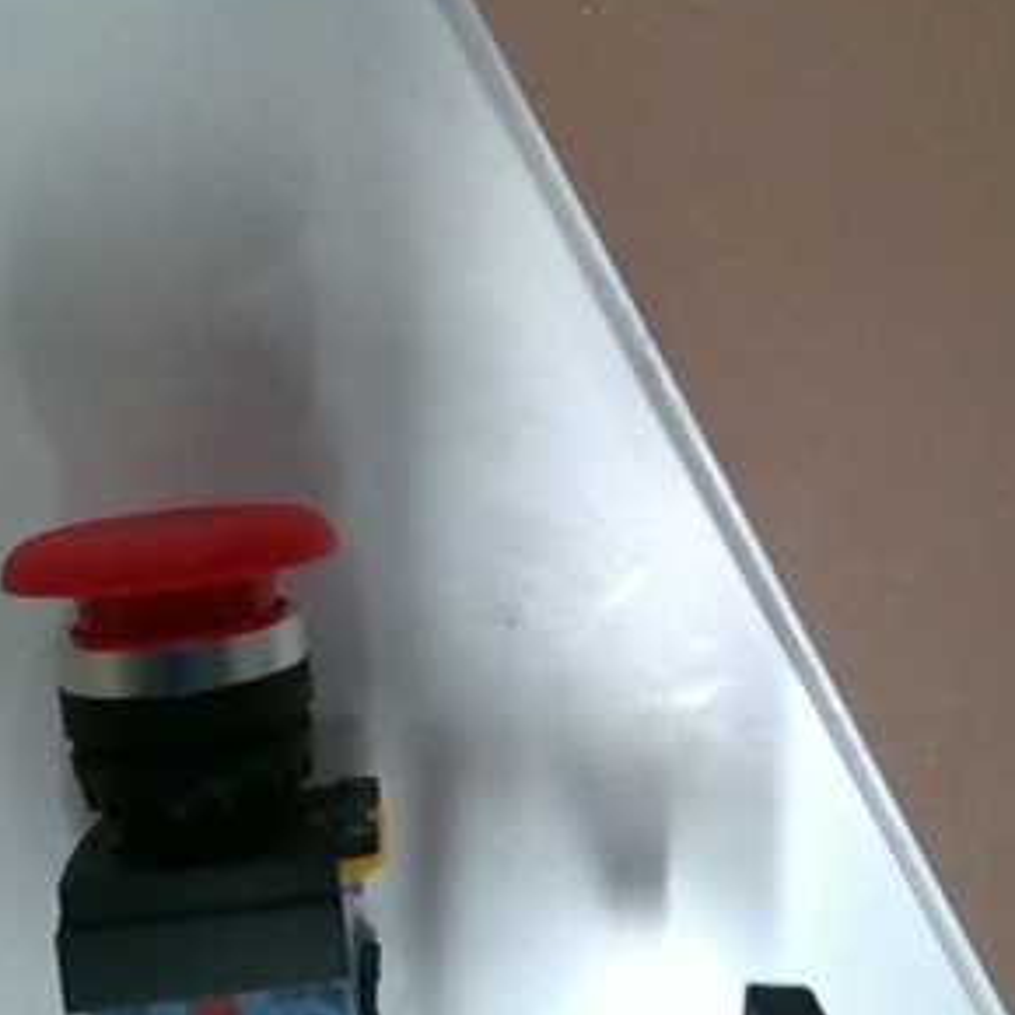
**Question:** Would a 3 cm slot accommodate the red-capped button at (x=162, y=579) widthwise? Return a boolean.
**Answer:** true

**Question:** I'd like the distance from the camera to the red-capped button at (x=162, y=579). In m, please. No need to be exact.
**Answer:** 0.15 m

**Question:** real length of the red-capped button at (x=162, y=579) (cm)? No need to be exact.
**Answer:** 3 cm

